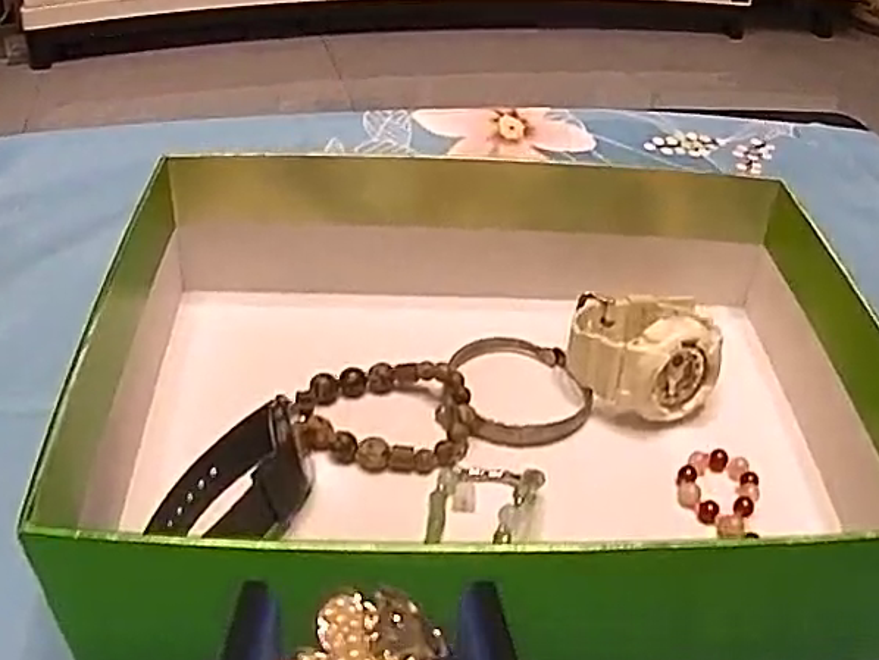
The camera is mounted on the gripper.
From the camera's view, which of the two is not the rightmost: the cream watch located at (x=646, y=354) or the black watch located at (x=240, y=465)?

the black watch

If the robot grabbed at the view's centre and missed the black watch located at (x=240, y=465), which way should the next attempt move, left or right?

left

If a banner gradually covered the image from the top down, which of the black watch located at (x=240, y=465) or the cream watch located at (x=646, y=354) would be hidden first?

the cream watch

